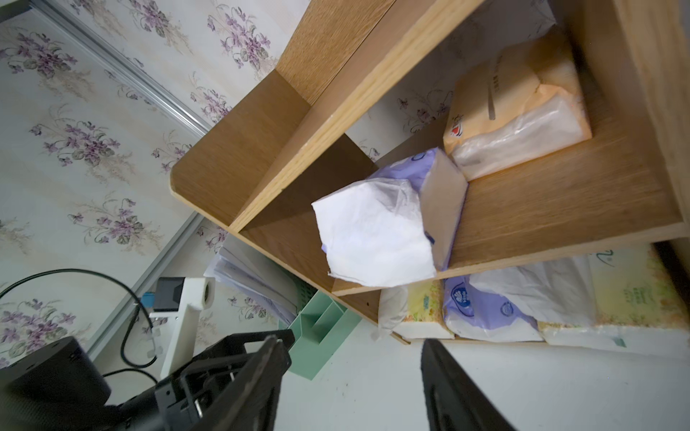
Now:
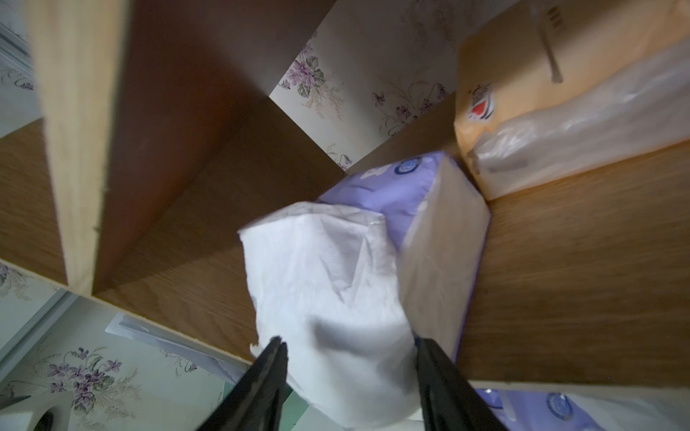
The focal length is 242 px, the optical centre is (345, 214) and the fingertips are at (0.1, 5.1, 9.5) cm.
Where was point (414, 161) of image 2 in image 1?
[422, 153]
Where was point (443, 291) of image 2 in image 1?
[441, 217]
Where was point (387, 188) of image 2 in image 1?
[408, 167]
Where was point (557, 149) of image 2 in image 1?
[492, 155]
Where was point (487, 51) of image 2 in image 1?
[465, 91]
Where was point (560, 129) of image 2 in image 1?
[490, 145]
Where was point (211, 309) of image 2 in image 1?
[293, 248]
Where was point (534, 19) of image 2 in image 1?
[488, 78]
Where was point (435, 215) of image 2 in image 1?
[435, 178]
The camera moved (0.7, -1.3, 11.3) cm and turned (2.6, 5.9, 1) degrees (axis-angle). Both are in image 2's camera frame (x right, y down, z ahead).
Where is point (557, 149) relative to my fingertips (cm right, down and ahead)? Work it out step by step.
Same point in image 1: (492, 155)
Lens distortion: small
Without the rotation = (492, 155) rotated by (-2.6, -5.9, -1) degrees = (458, 167)
Disparity in x = 458 - 557 = -99 px
Pixels from centre = 458 - 345 = 113 px
Depth = (focal length × move right - pixels from centre × move ahead) / disparity = (242 × 0.7 - 113 × 11.3) / (-99) = (169.4 - 1276.9) / (-99) = -1107.5 / (-99) = 11.2 cm
Right of the camera ≈ 9.8 cm
Down from the camera ≈ -2.8 cm
Offset = (right, down, depth) - fingertips = (9.8, -2.8, 11.2) - (0.1, 5.1, 9.5) = (9.7, -7.9, 1.7) cm
Would the fingertips close on that exact spot? no
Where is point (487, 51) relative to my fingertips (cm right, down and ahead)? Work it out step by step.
Same point in image 1: (465, 91)
Lens distortion: small
Without the rotation = (465, 91) rotated by (-2.6, -5.9, -1) degrees = (431, 108)
Disparity in y = 108 - 51 = 57 px
Pixels from centre = 108 - 214 = -106 px
Depth = (focal length × move down - pixels from centre × move ahead) / disparity = (242 × (-1.3) - (-106) × 11.3) / 57 = (-314.6 - (-1197.8)) / 57 = 883.2 / 57 = 15.5 cm
Right of the camera ≈ 9.1 cm
Down from the camera ≈ -9.8 cm
Offset = (right, down, depth) - fingertips = (9.1, -9.8, 15.5) - (0.1, 5.1, 9.5) = (9.0, -14.9, 6.0) cm
Would the fingertips close on that exact spot? no
